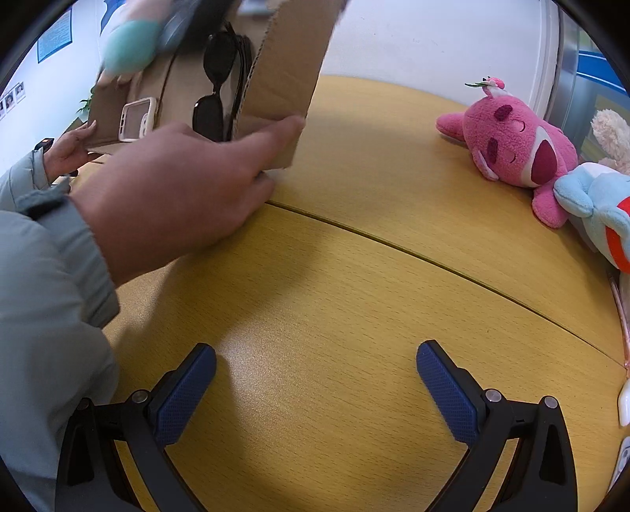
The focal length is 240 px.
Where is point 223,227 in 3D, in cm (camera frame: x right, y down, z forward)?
(-5.1, -2.5, 12.5)

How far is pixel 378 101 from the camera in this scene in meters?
0.412

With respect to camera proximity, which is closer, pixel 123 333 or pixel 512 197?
pixel 123 333

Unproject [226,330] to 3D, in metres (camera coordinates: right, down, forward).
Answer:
(-0.047, 0.030, 0.120)

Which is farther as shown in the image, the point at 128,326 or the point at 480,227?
the point at 480,227

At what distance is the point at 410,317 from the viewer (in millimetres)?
123

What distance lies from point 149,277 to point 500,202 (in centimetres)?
32.8

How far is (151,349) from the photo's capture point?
4.36 inches

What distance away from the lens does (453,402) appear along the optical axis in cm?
6.8

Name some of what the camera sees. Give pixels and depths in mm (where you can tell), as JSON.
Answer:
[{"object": "cream plush", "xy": [614, 134]}, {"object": "pink plush bear", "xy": [516, 146]}, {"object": "white phone", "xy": [136, 118]}, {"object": "blurred teal plush", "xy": [130, 43]}, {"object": "cardboard box", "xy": [276, 79]}, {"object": "wooden worktop", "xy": [354, 276], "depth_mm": 140}]

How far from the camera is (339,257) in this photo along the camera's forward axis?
148mm

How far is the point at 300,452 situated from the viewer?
0.276 feet

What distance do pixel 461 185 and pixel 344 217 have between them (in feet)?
0.474

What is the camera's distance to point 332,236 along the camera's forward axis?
0.523 ft

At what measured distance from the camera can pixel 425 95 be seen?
1.786 feet

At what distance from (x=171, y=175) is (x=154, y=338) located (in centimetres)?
9.1

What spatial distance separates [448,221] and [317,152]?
15.3 cm

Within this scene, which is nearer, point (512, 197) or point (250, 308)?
point (250, 308)
